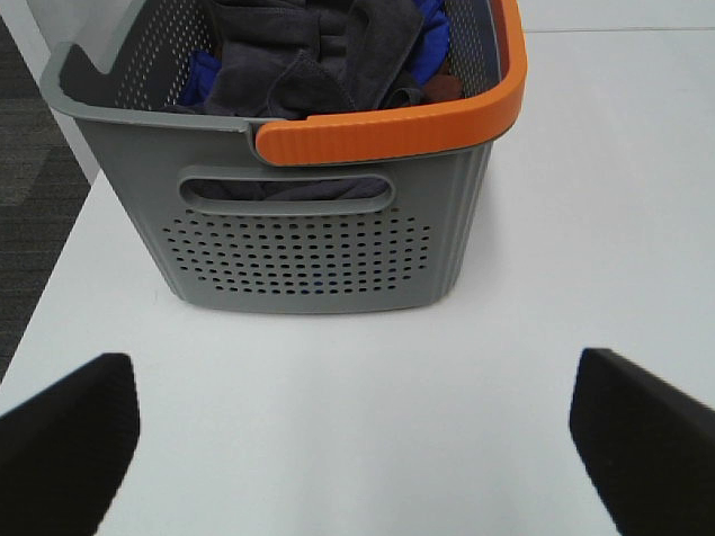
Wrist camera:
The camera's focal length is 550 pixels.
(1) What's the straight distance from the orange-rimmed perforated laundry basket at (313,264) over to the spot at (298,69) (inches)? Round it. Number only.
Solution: 7
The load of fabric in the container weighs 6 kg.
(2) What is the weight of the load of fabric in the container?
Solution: 6 kg
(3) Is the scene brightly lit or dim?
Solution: The scene is brightly lit.
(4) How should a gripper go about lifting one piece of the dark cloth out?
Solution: Pinch a loose fold near the top and lift slowly so other pieces don't come along with it.
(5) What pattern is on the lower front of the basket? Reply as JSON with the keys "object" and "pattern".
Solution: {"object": "basket", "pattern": "rows of small holes"}
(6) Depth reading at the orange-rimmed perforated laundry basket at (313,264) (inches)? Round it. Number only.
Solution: 14
